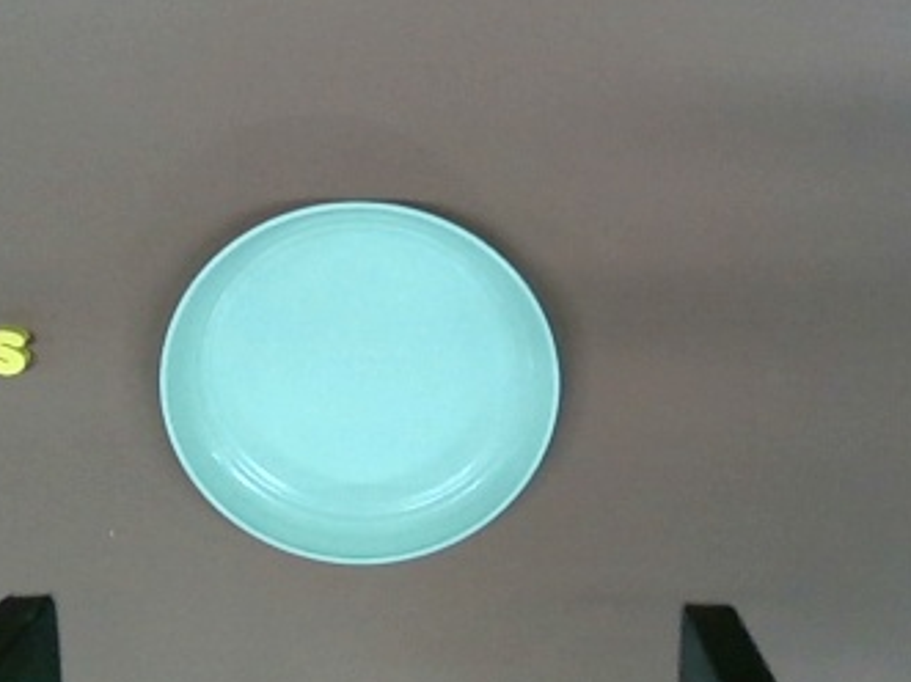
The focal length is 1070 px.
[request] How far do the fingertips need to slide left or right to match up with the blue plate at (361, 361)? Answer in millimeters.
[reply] 31 mm to the left or so.
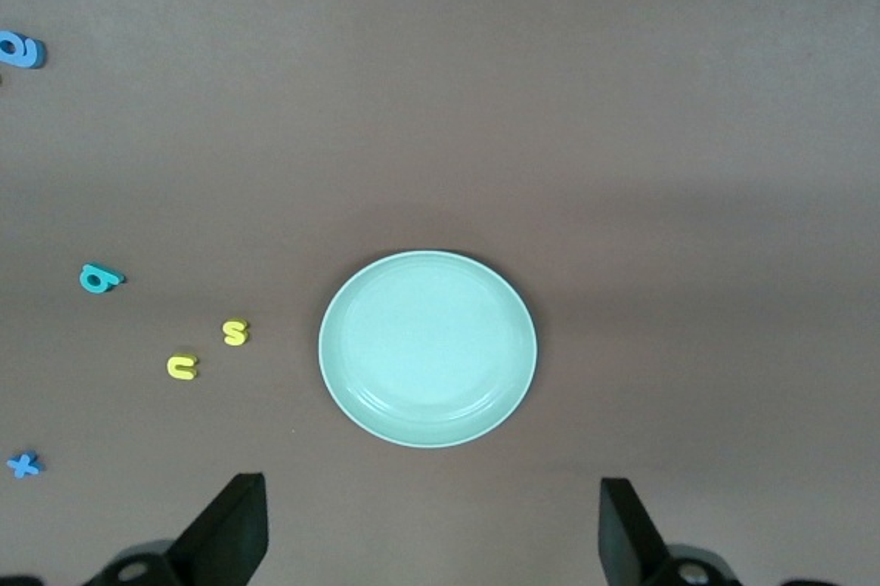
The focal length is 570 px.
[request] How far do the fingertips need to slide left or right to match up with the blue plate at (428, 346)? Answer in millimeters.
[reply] 30 mm to the left or so.
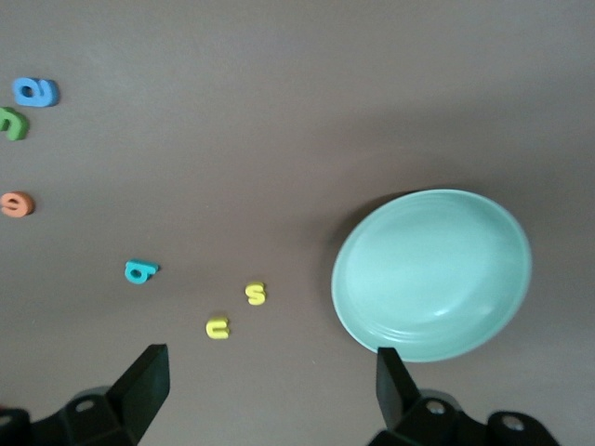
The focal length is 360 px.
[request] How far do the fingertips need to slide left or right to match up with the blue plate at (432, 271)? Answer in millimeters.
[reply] 155 mm to the right or so.
